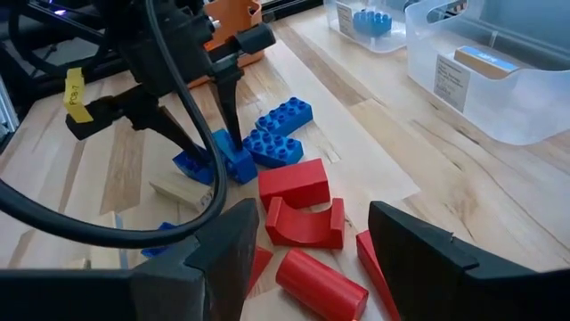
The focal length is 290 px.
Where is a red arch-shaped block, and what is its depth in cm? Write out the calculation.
Pixel: (297, 228)
Opposite edges: (266, 222), (344, 223)
Span in pixels = sqrt((344 - 266)^2 + (223 - 222)^2) = 78 px
Physical span ≈ 6.0 cm
Distance from the camera = focal length * physical span / span in pixels = 290 * 6.0 / 78 = 22.3 cm
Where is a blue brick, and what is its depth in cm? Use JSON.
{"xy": [289, 116], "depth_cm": 34.5}
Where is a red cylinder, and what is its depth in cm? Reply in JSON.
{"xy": [333, 295], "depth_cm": 18.4}
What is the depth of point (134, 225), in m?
0.30
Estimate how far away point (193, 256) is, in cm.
6.4
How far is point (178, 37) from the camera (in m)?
0.19
